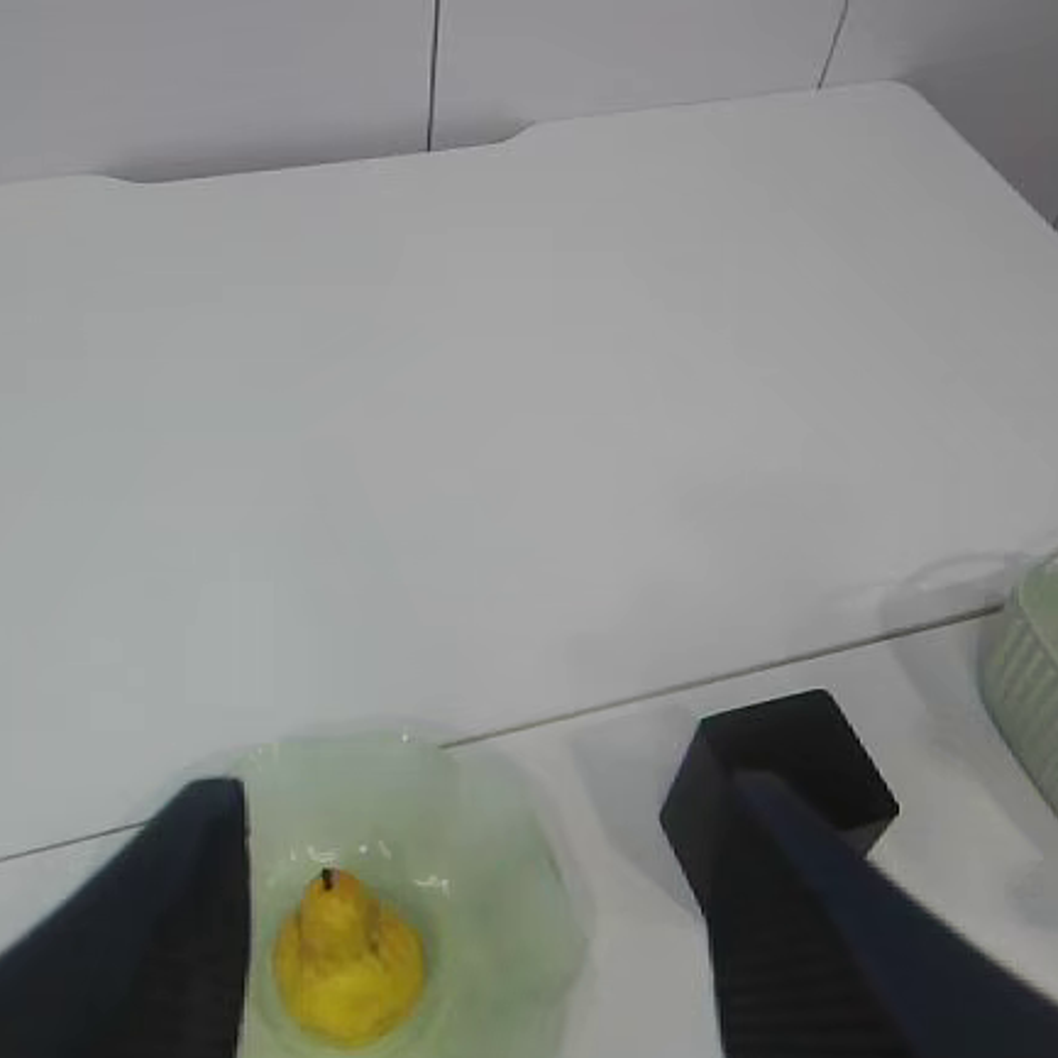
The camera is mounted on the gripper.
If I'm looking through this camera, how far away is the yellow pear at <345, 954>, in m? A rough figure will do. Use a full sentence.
From the viewpoint of this photo, the yellow pear at <345, 954> is 0.55 meters away.
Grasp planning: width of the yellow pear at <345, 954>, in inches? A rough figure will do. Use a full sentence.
The estimated width of the yellow pear at <345, 954> is 3 inches.
